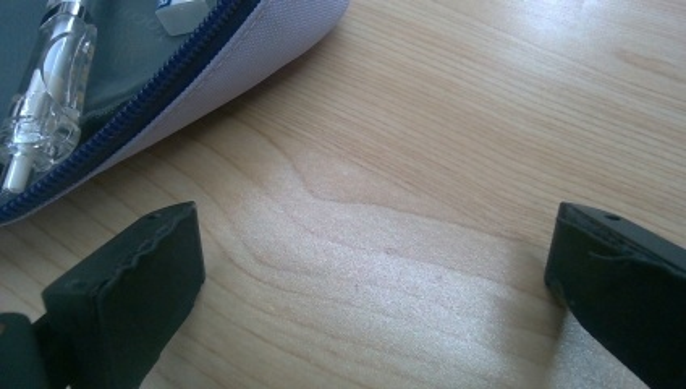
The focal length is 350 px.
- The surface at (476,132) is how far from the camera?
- 4.6in
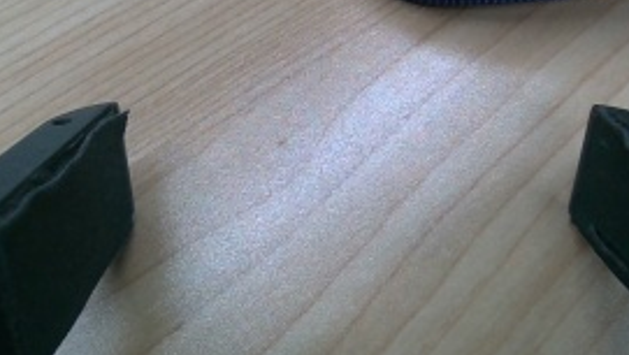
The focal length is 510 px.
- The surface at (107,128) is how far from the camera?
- 3.2in
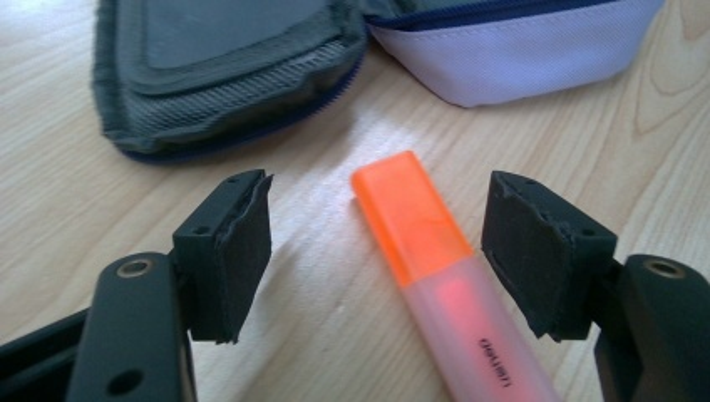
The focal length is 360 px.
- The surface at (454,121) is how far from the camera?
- 5.8in
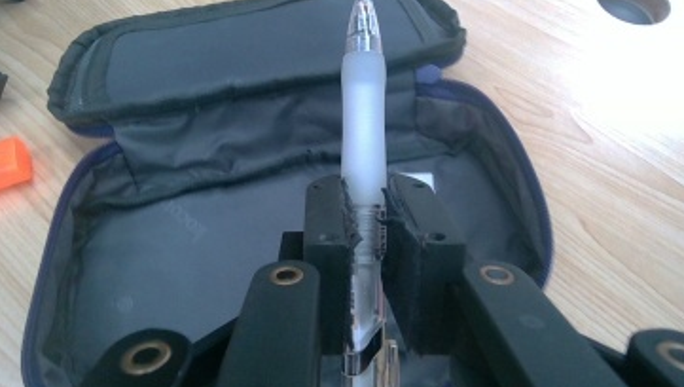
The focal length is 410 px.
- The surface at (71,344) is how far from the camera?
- 6.6in
